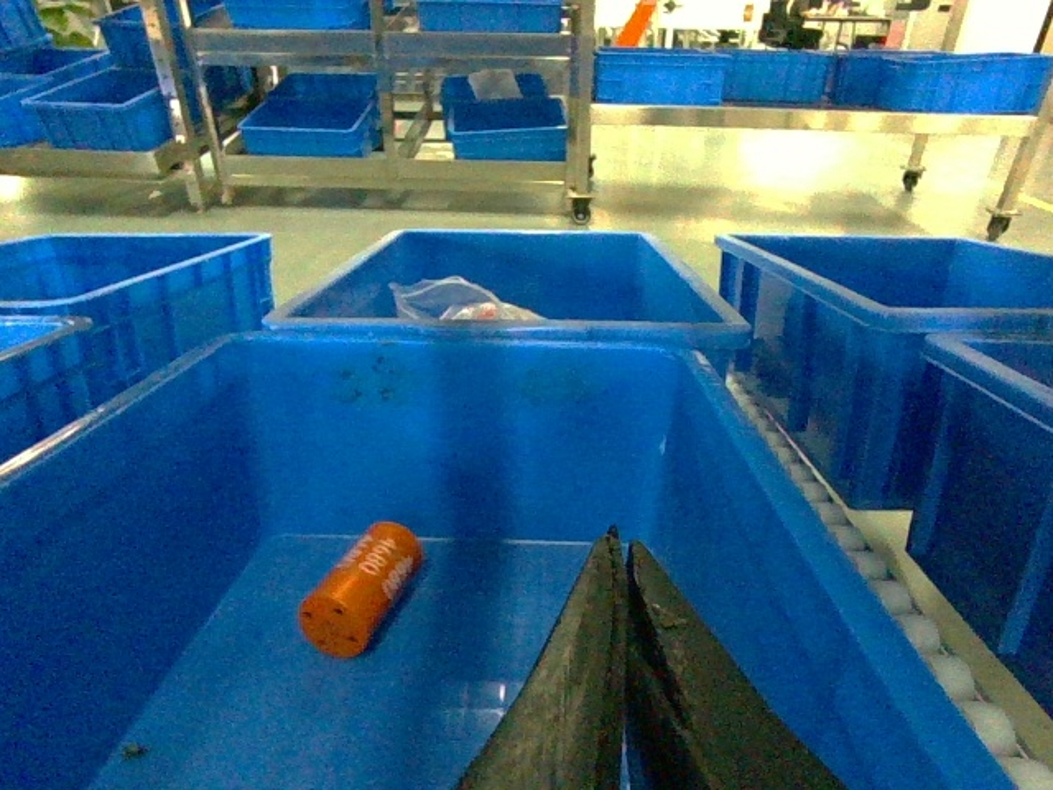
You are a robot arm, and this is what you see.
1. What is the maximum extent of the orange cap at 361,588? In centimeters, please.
9.3 centimeters.
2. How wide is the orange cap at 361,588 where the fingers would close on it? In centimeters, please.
4.3 centimeters.
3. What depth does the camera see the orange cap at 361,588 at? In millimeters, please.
396 millimeters.
